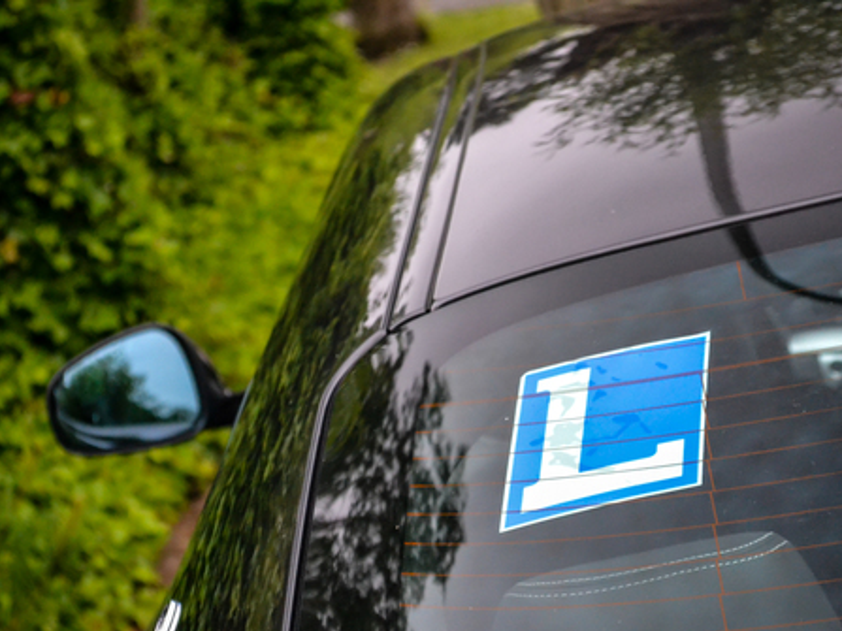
1. i need the depth for the black mirror housing
Measure in m. No need to be exact. Just the number.
1.9
2. i need the depth for the l-plate sticker
Measure in m. No need to be exact. Just the number.
1.4
3. i need the depth for the spot at (541,405)
Measure in m. No need to be exact. Just the number.
1.4
4. i need the depth for the spot at (613,616)
Measure in m. No need to be exact. Just the number.
1.4
5. i need the depth for the spot at (460,283)
Measure in m. No need to be exact. Just the number.
1.5
6. i need the depth for the spot at (485,550)
Measure in m. No need to be exact. Just the number.
1.4
